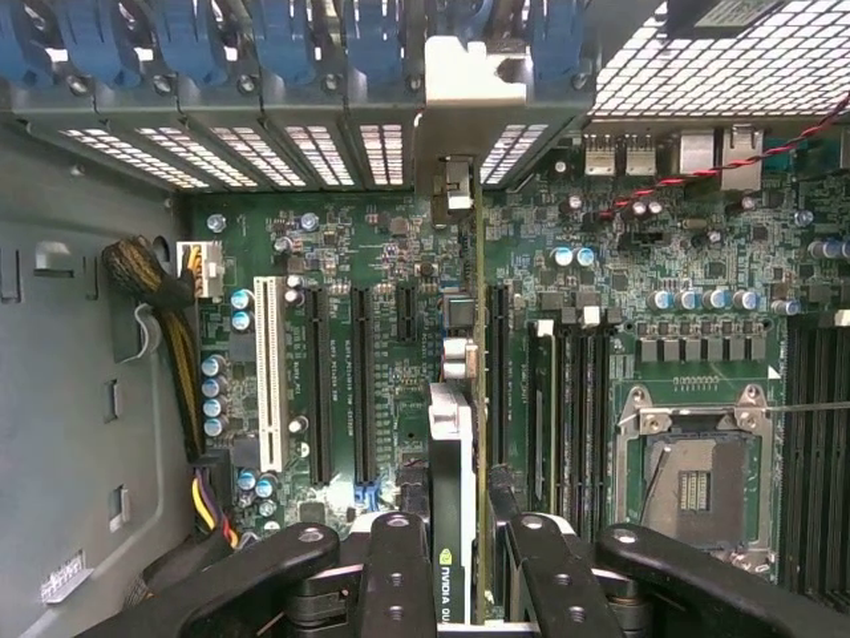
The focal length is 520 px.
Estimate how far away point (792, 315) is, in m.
0.243
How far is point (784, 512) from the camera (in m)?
0.250
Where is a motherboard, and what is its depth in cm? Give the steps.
Position in the image: (635, 359)
Endpoints: (202, 356), (787, 374)
Span in the image = √((787 − 202)² + (374 − 356)²) = 585 px
True span ≈ 27.5 cm
Depth = focal length × true span / span in the image = 520 × 27.5 / 585 = 24.4 cm
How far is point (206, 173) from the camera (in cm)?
19.6
